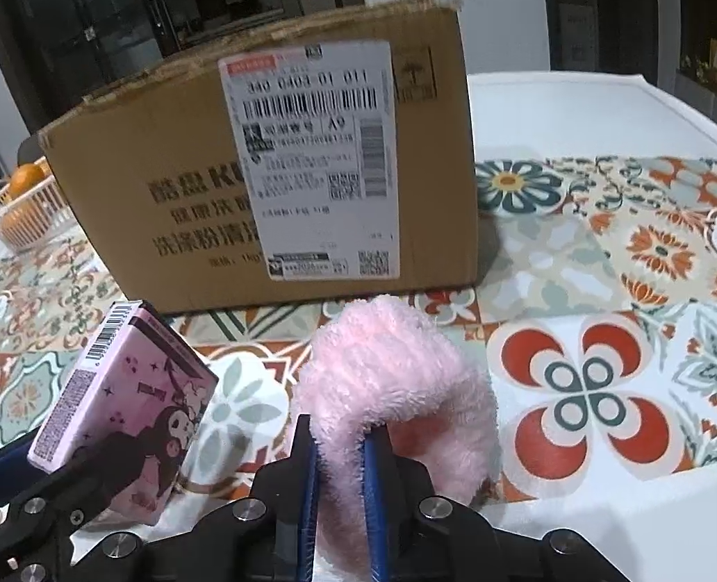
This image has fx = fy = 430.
the point at (536, 486)/the point at (506, 376) farther from lens: The point at (506, 376)
the point at (541, 503) z-depth: 5.7 inches
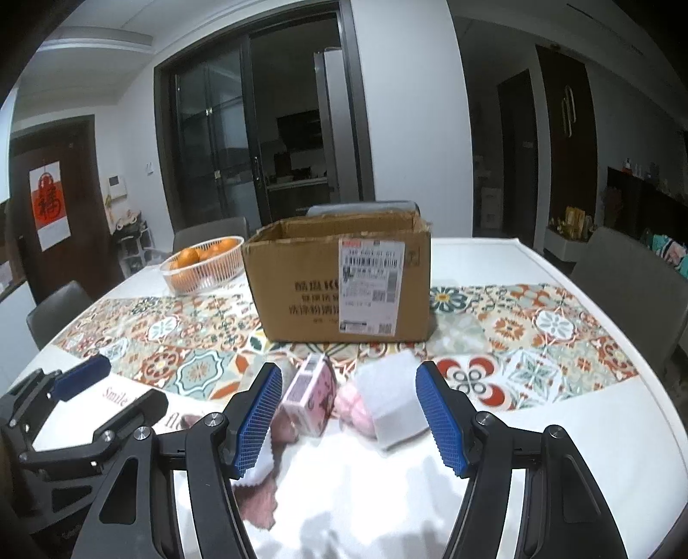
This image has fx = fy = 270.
the point at (223, 169)/the point at (503, 101) farther from lens: The point at (503, 101)
the point at (508, 313) z-depth: 14.7 inches
